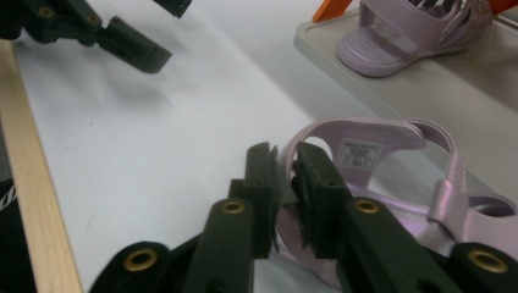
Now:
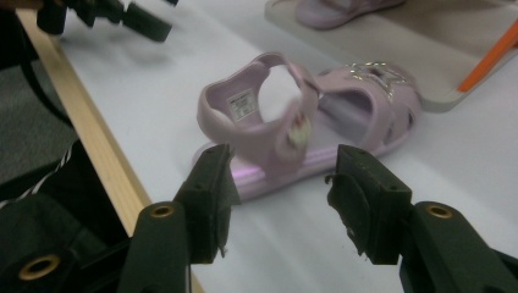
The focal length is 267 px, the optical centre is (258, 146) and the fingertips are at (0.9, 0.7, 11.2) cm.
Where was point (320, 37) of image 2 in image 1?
[368, 87]
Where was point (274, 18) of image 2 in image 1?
[308, 51]
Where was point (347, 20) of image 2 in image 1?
[402, 67]
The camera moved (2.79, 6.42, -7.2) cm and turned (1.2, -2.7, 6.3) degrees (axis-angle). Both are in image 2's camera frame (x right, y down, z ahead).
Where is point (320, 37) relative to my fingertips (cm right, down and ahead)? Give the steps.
Match in image 1: (368, 87)
Lens distortion: small
Without the rotation = (368, 87) rotated by (-1.2, 2.7, -6.3) degrees = (375, 79)
Parallax in x = 375 - 320 = 55 px
Pixels from centre = 375 - 258 = 117 px
Depth = (focal length · move right - pixels from centre · move ahead) / parallax = (267 · 2.79 - 117 · (-7.2)) / 55 = (744.93 - (-842.4)) / 55 = 1587.33 / 55 = 28.9 cm
Right of the camera = (x - centre x) · depth / focal length = (320 - 258) · 28.9 / 267 = 6.7 cm
Down from the camera = (y - centre y) · depth / focal length = (37 - 146) · 28.9 / 267 = -11.8 cm
From the fingertips = (right, down, depth) - fingertips = (6.7, -11.8, 28.9) - (0.9, 0.7, 11.2) = (5.8, -12.5, 17.7) cm
Would the fingertips close on that exact spot? no
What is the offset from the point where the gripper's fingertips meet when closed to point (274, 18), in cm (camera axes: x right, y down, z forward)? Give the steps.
Match in image 1: (308, 51)
Lens distortion: small
Without the rotation = (308, 51) rotated by (-1.2, 2.7, -6.3) degrees = (310, 51)
Parallax in x = 310 - 274 = 36 px
Pixels from centre = 310 - 258 = 52 px
Depth = (focal length · move right - pixels from centre · move ahead) / parallax = (267 · 2.79 - 52 · (-7.2)) / 36 = (744.93 - (-374.4)) / 36 = 1119.33 / 36 = 31.1 cm
Right of the camera = (x - centre x) · depth / focal length = (274 - 258) · 31.1 / 267 = 1.9 cm
Down from the camera = (y - centre y) · depth / focal length = (18 - 146) · 31.1 / 267 = -14.9 cm
From the fingertips = (right, down, depth) - fingertips = (1.9, -14.9, 31.1) - (0.9, 0.7, 11.2) = (1.0, -15.6, 19.9) cm
Would the fingertips close on that exact spot? no
